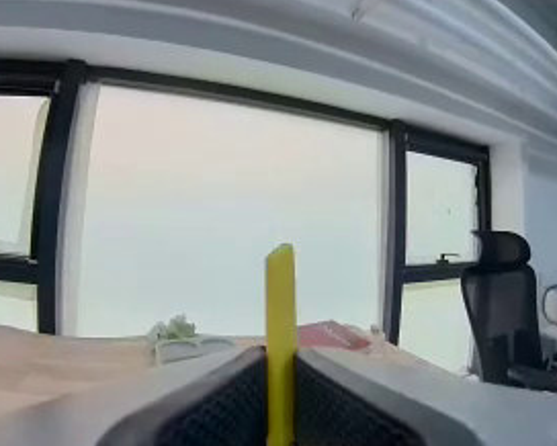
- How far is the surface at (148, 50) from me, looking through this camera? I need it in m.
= 0.96
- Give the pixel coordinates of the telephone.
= not in frame
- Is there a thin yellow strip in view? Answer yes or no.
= yes
